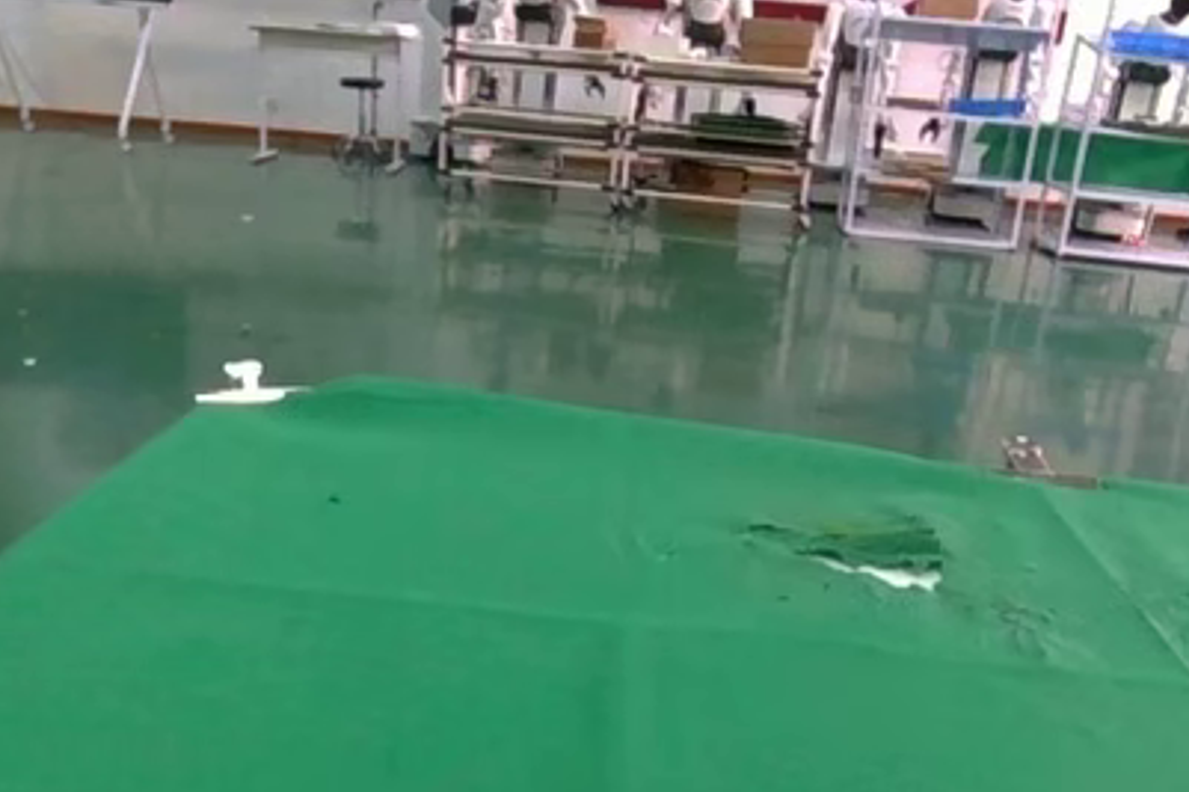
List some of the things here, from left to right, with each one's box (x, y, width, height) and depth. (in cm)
white table: [249, 21, 172, 142]; 564.3 cm
metal rack cart: [436, 33, 199, 178]; 556.5 cm
cardboard box: [572, 15, 45, 35]; 544.0 cm
metal rack cart: [623, 56, 204, 172]; 546.4 cm
cardboard box: [741, 18, 77, 50]; 530.6 cm
metal rack cart: [839, 15, 211, 234]; 515.4 cm

